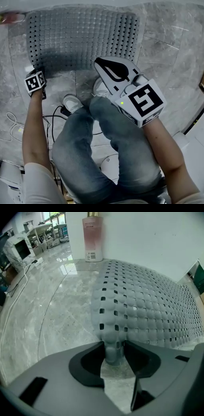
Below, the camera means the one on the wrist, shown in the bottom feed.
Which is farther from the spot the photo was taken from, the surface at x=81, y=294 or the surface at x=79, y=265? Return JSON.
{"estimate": "surface at x=79, y=265"}

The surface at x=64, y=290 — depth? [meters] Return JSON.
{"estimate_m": 0.189}

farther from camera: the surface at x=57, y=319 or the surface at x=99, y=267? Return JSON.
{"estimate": "surface at x=99, y=267"}

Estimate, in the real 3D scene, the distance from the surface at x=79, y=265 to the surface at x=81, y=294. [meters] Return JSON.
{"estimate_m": 0.199}

